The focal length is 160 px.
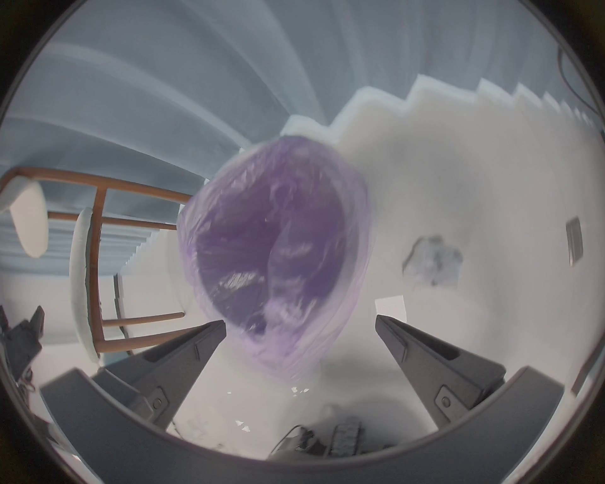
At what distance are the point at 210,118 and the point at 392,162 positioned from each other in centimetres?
41.6

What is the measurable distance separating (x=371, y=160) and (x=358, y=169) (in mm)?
41

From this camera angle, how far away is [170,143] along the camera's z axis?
31.3cm

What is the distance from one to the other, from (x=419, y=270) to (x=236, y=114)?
498mm

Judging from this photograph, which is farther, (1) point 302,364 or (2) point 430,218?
(1) point 302,364

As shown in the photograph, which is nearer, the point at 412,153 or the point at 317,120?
the point at 412,153

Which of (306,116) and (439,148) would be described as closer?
(439,148)

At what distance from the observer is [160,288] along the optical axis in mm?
793

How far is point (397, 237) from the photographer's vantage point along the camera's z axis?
12.12 inches

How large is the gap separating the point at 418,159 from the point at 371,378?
0.514 meters

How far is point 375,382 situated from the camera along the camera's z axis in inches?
11.50

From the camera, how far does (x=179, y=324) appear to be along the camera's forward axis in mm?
669

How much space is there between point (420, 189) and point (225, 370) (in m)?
0.891

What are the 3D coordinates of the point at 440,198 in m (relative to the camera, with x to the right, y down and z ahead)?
(0.291, -0.090, 0.268)

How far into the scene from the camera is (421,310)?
0.269m

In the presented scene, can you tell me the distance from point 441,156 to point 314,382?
64.2 cm

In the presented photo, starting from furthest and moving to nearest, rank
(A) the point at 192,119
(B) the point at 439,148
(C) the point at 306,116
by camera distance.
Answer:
(C) the point at 306,116 > (A) the point at 192,119 > (B) the point at 439,148

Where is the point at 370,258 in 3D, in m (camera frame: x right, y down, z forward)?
(0.150, 0.033, 0.332)

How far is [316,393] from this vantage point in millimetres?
358

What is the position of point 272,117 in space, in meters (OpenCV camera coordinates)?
(-0.071, -0.319, 0.352)

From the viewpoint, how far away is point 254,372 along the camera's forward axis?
18.47 inches

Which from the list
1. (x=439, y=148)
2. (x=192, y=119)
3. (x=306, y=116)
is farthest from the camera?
(x=306, y=116)

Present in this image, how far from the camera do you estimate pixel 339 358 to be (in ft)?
1.119
